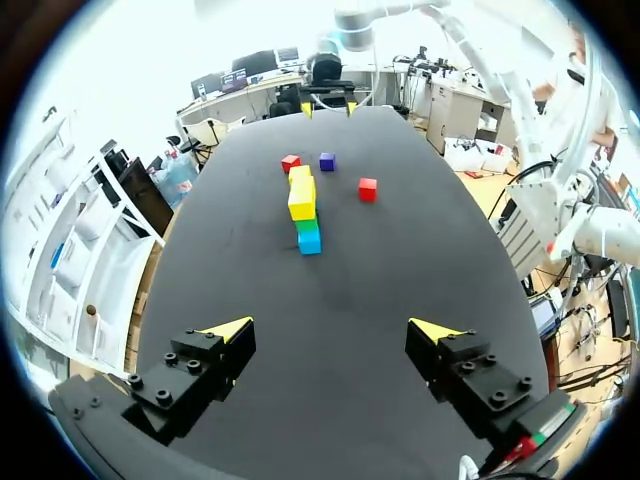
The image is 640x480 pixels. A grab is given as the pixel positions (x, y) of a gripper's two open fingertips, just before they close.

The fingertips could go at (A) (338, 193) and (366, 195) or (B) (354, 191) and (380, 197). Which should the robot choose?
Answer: B

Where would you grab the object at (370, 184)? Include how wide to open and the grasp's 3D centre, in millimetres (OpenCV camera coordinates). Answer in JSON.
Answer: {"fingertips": [[353, 191], [380, 194]], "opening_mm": 51, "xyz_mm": [71, -97, 385]}

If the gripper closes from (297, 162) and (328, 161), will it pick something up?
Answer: No

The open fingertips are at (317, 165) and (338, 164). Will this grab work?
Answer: Yes

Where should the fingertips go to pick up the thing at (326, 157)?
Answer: [[316, 165], [339, 165]]

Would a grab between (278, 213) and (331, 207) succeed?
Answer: Yes

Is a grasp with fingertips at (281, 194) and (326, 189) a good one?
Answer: Yes

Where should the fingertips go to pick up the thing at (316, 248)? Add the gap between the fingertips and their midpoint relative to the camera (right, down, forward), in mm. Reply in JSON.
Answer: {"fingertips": [[285, 204], [325, 200]], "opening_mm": 60, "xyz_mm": [-36, -62, 306]}

